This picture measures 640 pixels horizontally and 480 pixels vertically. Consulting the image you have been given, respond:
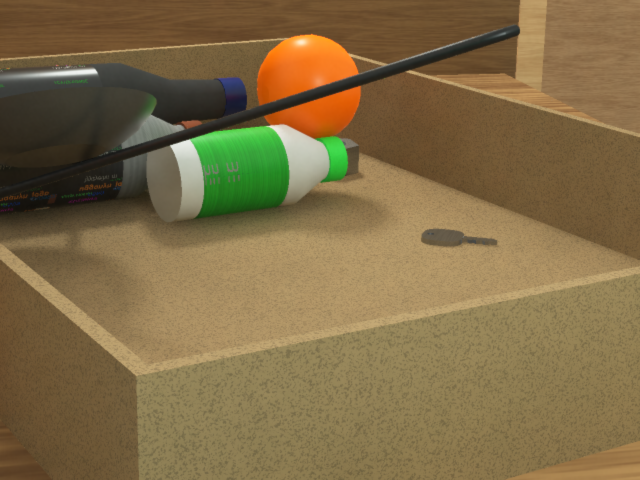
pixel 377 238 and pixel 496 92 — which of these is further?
pixel 496 92

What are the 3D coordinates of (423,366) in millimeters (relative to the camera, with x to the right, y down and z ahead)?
(38, 46, 484)

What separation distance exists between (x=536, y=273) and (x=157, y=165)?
24.9 centimetres

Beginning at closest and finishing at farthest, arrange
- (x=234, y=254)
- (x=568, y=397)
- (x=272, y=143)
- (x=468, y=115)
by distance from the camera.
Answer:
(x=568, y=397)
(x=234, y=254)
(x=272, y=143)
(x=468, y=115)

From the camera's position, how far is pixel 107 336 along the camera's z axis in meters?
0.455

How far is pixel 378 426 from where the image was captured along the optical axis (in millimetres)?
480

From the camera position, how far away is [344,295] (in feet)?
2.344

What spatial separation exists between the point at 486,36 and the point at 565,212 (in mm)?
228

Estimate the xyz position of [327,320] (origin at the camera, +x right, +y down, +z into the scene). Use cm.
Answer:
(0.4, 4.1, 67.8)

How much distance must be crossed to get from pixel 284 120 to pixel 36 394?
400 mm

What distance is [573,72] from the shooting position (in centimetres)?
429.9

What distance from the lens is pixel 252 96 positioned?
1.099 meters

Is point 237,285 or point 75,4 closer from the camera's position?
point 237,285

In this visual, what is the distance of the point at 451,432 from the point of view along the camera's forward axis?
1.639 ft

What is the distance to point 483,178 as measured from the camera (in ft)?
2.955

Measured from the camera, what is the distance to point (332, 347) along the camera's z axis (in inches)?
18.12

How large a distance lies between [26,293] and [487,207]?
440 millimetres
